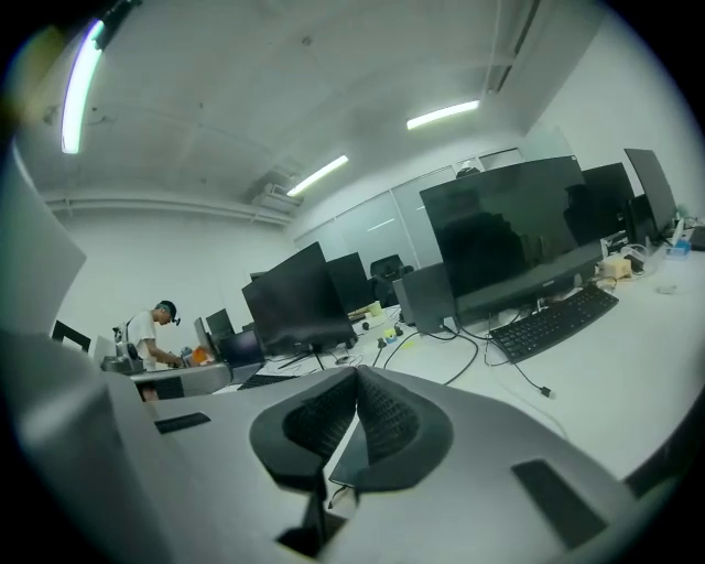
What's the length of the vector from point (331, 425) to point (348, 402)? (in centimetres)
Around 1.9 cm, point to point.
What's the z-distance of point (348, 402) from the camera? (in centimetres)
It's roughly 9.0 cm from the lens.
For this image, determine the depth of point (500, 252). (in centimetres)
Approximately 38.3 cm.
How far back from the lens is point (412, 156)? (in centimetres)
Around 286.4 cm.
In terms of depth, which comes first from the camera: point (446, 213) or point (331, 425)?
Point (331, 425), I think.
